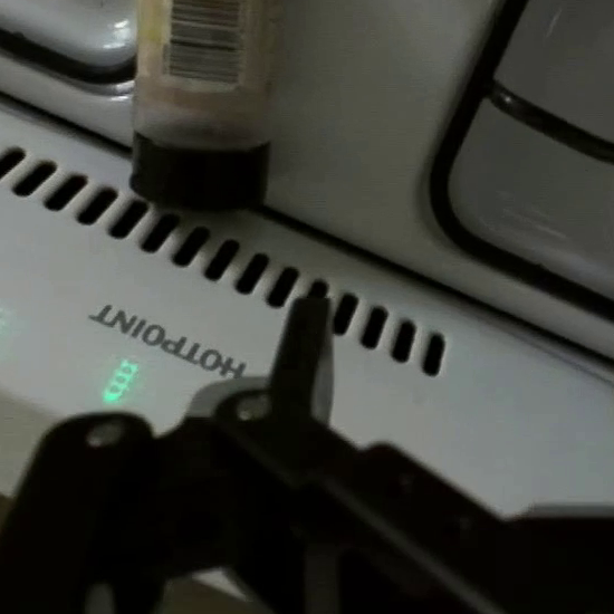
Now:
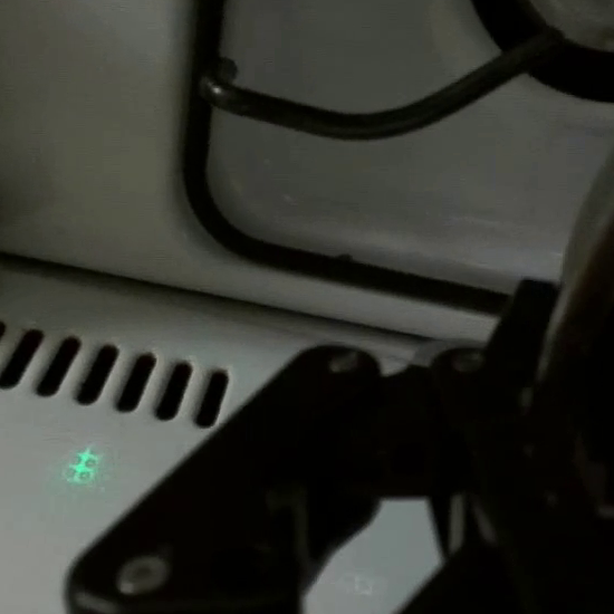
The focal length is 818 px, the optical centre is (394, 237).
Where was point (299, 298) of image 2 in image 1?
[500, 293]
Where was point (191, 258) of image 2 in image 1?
[420, 241]
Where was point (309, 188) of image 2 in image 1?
[531, 202]
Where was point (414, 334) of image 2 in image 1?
[588, 344]
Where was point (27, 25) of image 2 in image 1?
[353, 22]
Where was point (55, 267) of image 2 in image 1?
[299, 225]
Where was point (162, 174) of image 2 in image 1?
[418, 165]
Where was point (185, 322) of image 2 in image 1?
[406, 291]
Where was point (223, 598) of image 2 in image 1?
on the gripper
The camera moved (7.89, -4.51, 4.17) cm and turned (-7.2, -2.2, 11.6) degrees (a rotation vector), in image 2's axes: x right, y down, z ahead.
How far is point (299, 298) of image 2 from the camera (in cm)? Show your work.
In image 1: (500, 293)
Lens distortion: small
Corrected for the turn = (500, 293) rotated by (7.2, 2.2, -11.6) degrees = (531, 165)
Parallax in x = 531 − 299 = 232 px
Pixels from centre = 531 − 394 = 137 px
Depth = (focal length × move right − pixels from centre × move ahead) ÷ parallax = (818 × 7.89 − 137 × 4.17) ÷ 232 = (6454.02 − 571.29) ÷ 232 = 5882.73 ÷ 232 = 25.4 cm
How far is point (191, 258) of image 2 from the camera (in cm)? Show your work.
In image 1: (420, 241)
Lens distortion: small
Corrected for the turn = (420, 241) rotated by (7.2, 2.2, -11.6) degrees = (441, 130)
Parallax in x = 441 − 191 = 250 px
Pixels from centre = 441 − 394 = 47 px
Depth = (focal length × move right − pixels from centre × move ahead) ÷ parallax = (818 × 7.89 − 47 × 4.17) ÷ 250 = (6454.02 − 195.99) ÷ 250 = 6258.03 ÷ 250 = 25.0 cm
